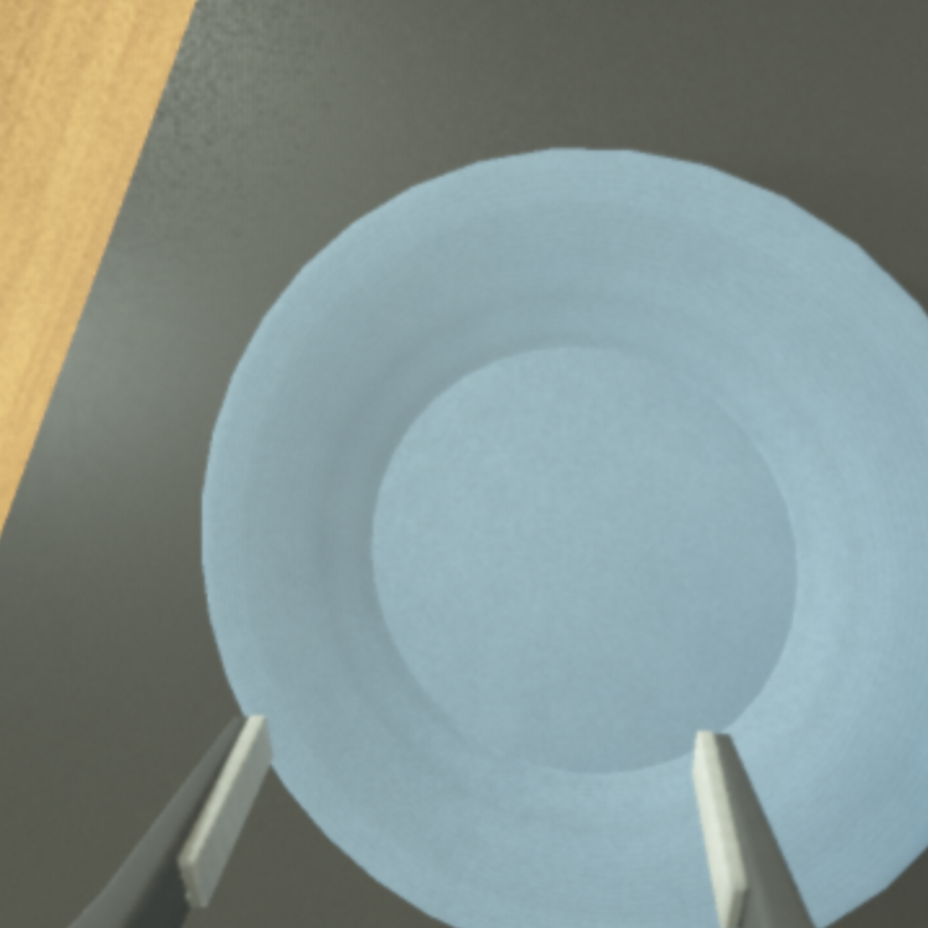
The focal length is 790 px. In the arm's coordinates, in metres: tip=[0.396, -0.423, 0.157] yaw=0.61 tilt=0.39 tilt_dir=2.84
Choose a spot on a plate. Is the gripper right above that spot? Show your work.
Plate: pixel (610, 550)
Going straight down, the gripper lands at: (590, 595)
Gap right in the picture ~ 0.004 m
Gap up in the picture ~ 0.011 m
Picture right, in the arm's axes = (cos(yaw), sin(yaw)) = (cos(0.61), sin(0.61)) = (0.820, 0.573)
Picture up, in the arm's axes = (-sin(yaw), cos(yaw)) = (-0.573, 0.820)
Move = gap right * picture right + gap up * picture up = 0.004 * (0.820, 0.573) + 0.011 * (-0.573, 0.820) = (-0.003, 0.011) m
Target = tip + move = (0.396, -0.423) + (-0.003, 0.011) = (0.393, -0.412) m
Length of the move = sqrt((-0.003)**2 + 0.011**2) = 0.011 m
Lined up (within 0.02 m)? 0.011 < 0.02, so yes
